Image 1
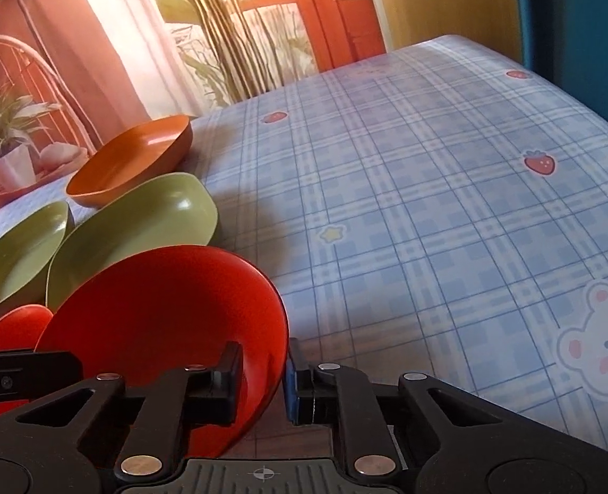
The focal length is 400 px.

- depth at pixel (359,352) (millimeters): 190
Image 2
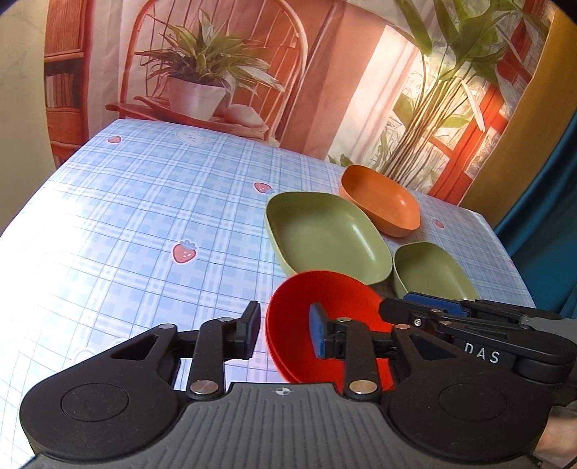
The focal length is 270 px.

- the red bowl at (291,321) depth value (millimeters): 196
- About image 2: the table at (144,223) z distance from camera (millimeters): 271
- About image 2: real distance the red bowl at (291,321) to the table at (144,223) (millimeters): 194
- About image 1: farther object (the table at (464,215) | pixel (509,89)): pixel (509,89)
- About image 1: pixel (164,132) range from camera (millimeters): 445
